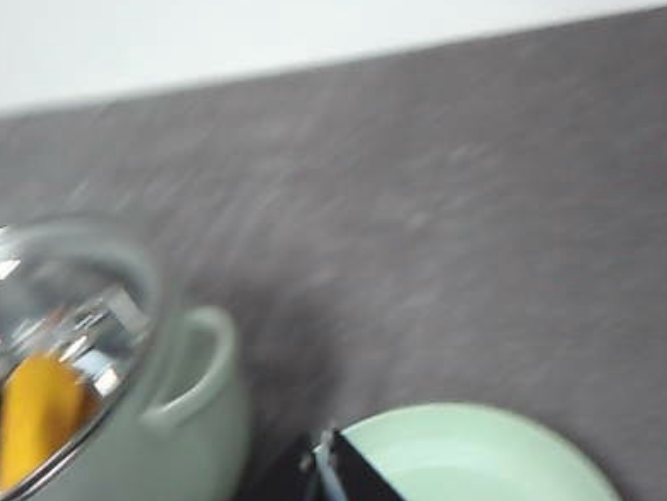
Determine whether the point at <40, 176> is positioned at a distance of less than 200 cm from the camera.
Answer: yes
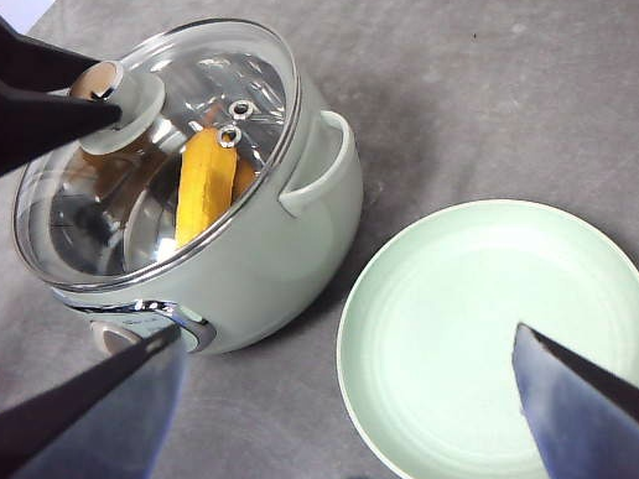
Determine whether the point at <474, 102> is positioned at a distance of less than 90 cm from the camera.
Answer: yes
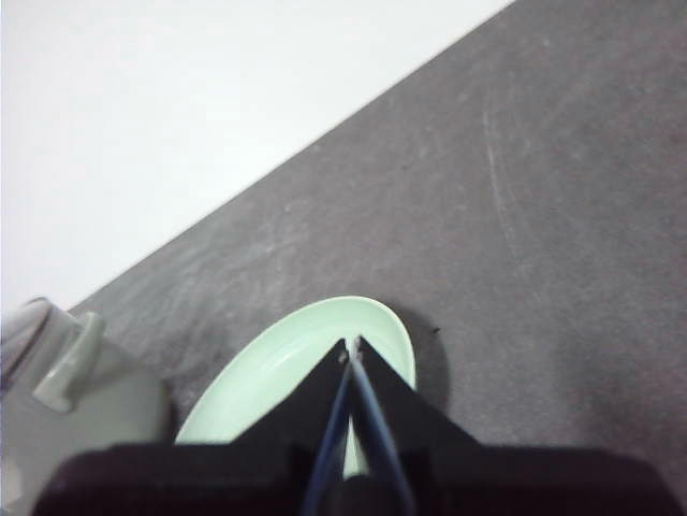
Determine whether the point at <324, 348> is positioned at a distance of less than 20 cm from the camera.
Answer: no
